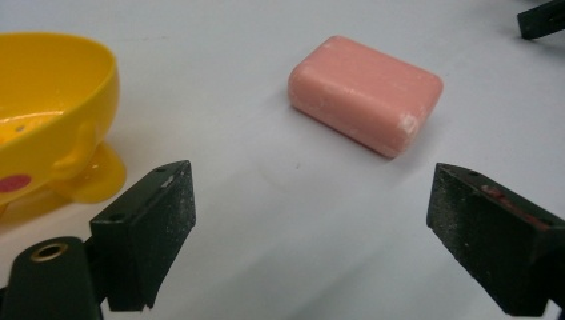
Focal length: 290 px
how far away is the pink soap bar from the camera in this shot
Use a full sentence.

From the viewpoint of this photo, the pink soap bar is 15.1 cm away.

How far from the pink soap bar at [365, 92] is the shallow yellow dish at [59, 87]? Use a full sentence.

Between the shallow yellow dish at [59, 87] and the pink soap bar at [365, 92], the distance is 15.0 cm.

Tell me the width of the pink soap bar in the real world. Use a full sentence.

Side to side, the width of the pink soap bar is about 7.3 cm.

